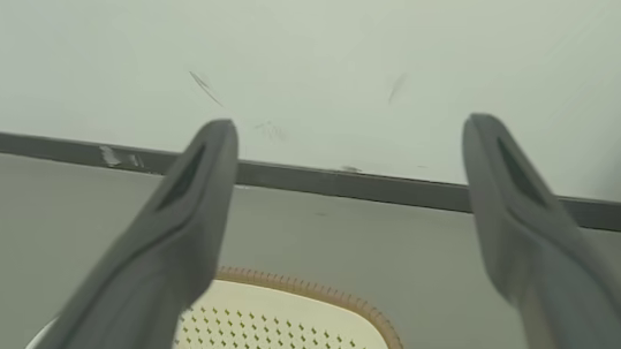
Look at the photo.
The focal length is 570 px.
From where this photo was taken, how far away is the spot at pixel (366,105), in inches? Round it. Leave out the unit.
26
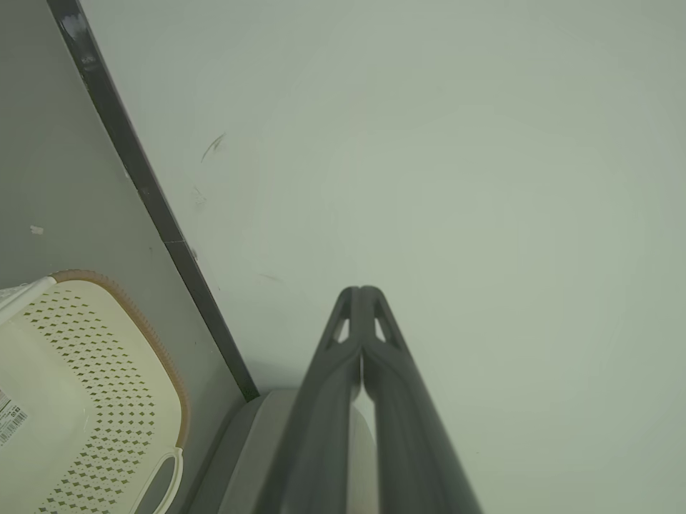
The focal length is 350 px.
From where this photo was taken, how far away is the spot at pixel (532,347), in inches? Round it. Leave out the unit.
25
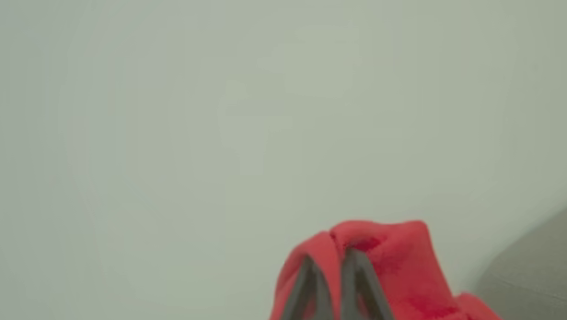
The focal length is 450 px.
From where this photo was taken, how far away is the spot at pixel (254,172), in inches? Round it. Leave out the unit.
22
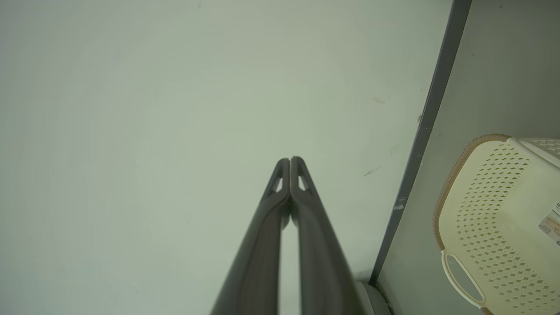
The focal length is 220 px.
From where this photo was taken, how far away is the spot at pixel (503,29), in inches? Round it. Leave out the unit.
15
